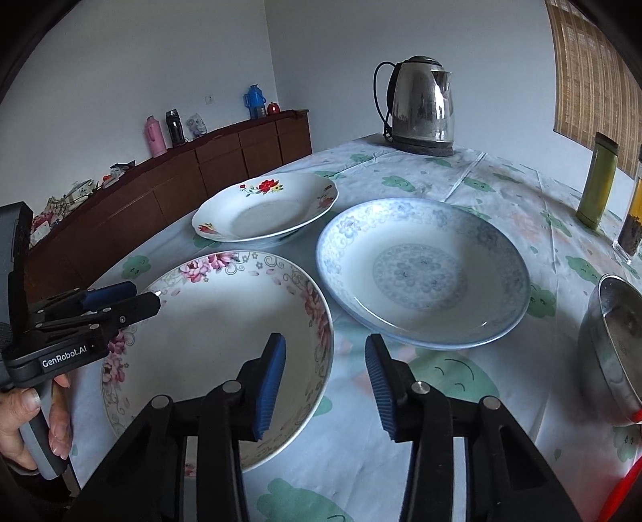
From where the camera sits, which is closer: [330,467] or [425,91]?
[330,467]

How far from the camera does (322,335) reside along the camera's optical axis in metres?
0.14

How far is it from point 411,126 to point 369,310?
50.1cm

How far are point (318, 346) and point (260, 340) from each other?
0.162 ft

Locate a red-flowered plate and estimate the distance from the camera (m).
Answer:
(265, 209), 0.310 m

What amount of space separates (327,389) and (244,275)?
0.374ft

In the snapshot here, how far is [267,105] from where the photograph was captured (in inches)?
81.98

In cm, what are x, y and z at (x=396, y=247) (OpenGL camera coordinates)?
(6.8, 2.7, -22.3)

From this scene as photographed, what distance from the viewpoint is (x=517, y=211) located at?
275mm

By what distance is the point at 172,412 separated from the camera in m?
0.06

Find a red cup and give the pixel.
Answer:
[626,494]

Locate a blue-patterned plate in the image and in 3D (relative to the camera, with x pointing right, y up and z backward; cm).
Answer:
(421,269), at (8.4, 0.6, -20.0)

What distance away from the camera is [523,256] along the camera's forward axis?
20.3 centimetres

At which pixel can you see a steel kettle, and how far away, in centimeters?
(421, 109), 42.8 centimeters

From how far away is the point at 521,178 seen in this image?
38.3 cm

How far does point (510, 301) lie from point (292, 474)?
7.24 inches

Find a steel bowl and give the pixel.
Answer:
[614,341]

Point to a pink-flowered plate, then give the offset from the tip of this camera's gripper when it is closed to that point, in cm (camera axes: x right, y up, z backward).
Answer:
(213,321), offset (-8.7, 0.1, -4.8)

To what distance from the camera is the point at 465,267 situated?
19.5cm

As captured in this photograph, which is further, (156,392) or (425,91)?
(425,91)

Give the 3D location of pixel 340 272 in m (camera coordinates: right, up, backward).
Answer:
(0.013, 0.003, -0.192)

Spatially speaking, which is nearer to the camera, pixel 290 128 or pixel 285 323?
pixel 285 323

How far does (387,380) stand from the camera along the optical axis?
7.9 centimetres
